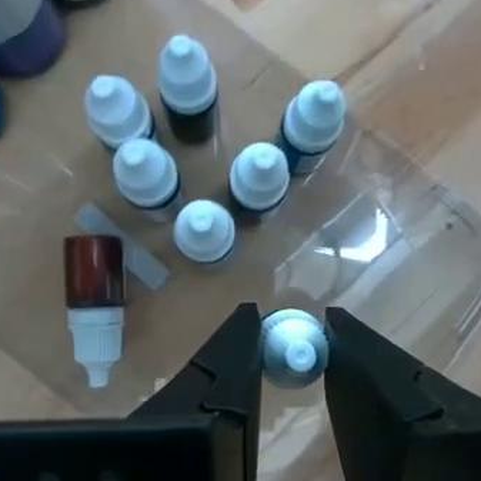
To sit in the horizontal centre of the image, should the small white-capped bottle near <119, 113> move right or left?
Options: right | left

right

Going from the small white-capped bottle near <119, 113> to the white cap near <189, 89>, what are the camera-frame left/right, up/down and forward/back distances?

right 1.9 centimeters, up 0.9 centimeters and forward 0.6 centimeters

